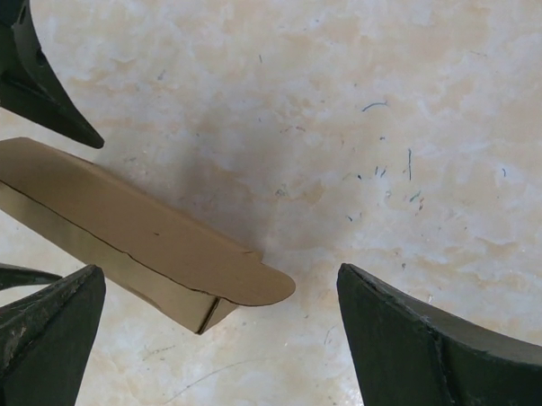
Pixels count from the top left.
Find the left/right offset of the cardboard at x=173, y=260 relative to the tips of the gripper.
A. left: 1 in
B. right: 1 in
A
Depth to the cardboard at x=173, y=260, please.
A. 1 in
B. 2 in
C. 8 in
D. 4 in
C
